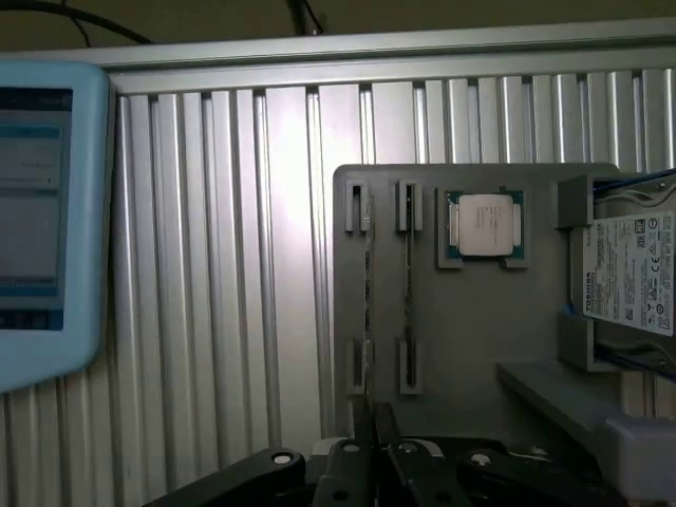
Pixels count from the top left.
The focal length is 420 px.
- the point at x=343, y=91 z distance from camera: 30.8 centimetres
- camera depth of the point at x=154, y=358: 31.0 centimetres
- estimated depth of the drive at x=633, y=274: 22.7 centimetres
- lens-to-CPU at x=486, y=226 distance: 28.5 centimetres
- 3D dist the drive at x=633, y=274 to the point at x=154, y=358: 31.8 centimetres
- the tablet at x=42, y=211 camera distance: 28.0 centimetres
